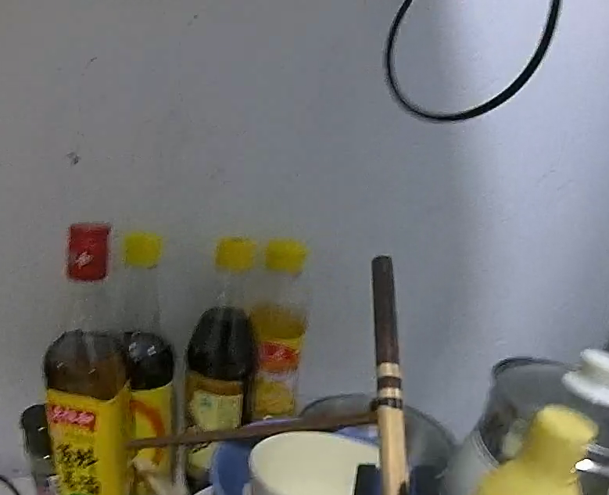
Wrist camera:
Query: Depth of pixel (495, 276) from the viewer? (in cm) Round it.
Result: 57 cm
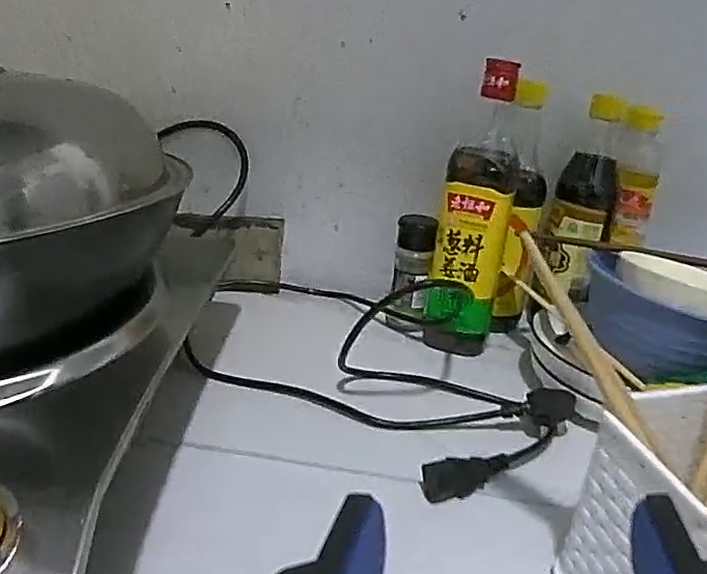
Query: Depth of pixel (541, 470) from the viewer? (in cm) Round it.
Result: 41 cm
